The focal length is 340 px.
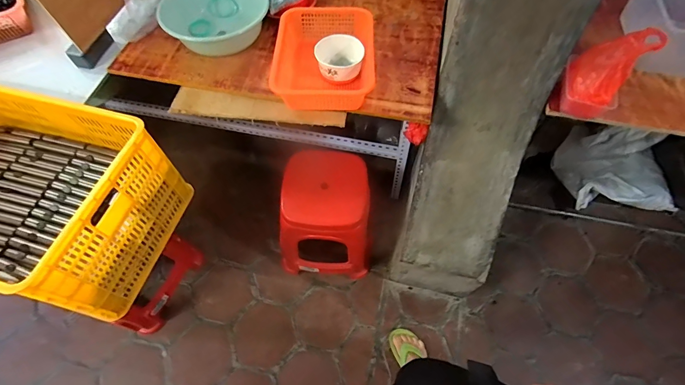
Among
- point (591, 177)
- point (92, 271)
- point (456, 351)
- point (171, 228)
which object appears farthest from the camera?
point (591, 177)

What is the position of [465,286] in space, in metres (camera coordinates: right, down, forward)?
(0.408, 0.313, 1.139)

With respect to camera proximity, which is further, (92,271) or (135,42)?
(135,42)

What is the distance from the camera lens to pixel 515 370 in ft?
3.916

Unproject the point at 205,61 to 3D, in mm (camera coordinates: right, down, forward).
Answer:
(-392, -374, 971)

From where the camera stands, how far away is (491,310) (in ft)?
4.234

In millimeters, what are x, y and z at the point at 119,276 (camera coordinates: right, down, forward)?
(-537, 201, 824)

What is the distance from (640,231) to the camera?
1.390 metres

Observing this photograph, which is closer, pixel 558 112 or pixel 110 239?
pixel 110 239

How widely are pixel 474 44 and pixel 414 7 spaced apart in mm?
354

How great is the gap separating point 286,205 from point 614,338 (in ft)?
4.069

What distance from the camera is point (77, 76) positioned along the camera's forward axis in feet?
3.134

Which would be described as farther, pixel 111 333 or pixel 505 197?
pixel 111 333

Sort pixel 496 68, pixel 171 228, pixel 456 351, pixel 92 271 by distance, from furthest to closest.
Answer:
pixel 456 351 > pixel 171 228 > pixel 496 68 > pixel 92 271

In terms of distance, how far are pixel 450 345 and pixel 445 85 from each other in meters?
0.890

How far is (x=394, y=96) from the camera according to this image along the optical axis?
894mm

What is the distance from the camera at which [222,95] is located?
0.936m

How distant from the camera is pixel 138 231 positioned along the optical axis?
2.792ft

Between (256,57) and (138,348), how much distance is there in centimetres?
107.4

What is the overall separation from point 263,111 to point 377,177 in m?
0.690

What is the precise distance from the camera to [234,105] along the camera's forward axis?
91.3 cm

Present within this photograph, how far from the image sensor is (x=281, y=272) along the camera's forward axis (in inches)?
54.12

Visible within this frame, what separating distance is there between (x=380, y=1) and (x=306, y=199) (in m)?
0.690
